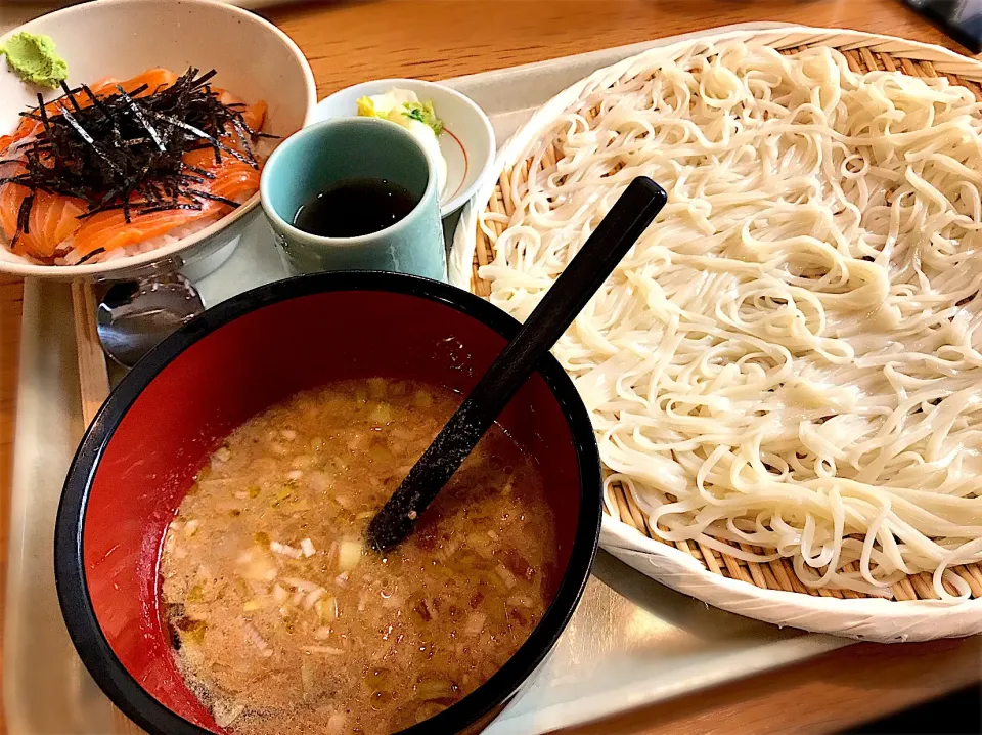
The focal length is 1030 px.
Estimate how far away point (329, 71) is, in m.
0.52
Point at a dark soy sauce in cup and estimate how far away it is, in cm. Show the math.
Location: (354, 208)
Edge pixels: (294, 220), (414, 197)
Size in pixels = √((414 - 294)² + (220 - 197)²) = 122 px
Actual size ≈ 4.5 cm
Distance = focal length · actual size / size in pixels = 1030 · 4.5 / 122 = 38.0 cm
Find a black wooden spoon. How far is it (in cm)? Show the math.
Location: (519, 360)
Edge pixels: (374, 548), (654, 182)
Size in pixels = √((654 - 374)² + (548 - 182)²) = 461 px
Actual size ≈ 13.7 cm
Distance = focal length · actual size / size in pixels = 1030 · 13.7 / 461 = 30.6 cm
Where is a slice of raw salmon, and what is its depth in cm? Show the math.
Location: (131, 230)
Edge pixels: (72, 243), (220, 206)
Size in pixels = √((220 - 72)² + (243 - 206)²) = 153 px
Actual size ≈ 5.7 cm
Distance = focal length · actual size / size in pixels = 1030 · 5.7 / 153 = 38.4 cm
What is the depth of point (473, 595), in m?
0.32
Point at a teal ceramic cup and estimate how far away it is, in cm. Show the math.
Location: (345, 163)
Edge pixels: (269, 157), (443, 243)
Size in pixels = √((443 - 269)² + (243 - 157)²) = 194 px
Actual size ≈ 7.0 cm
Distance = focal length · actual size / size in pixels = 1030 · 7.0 / 194 = 37.2 cm
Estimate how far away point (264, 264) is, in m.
0.44
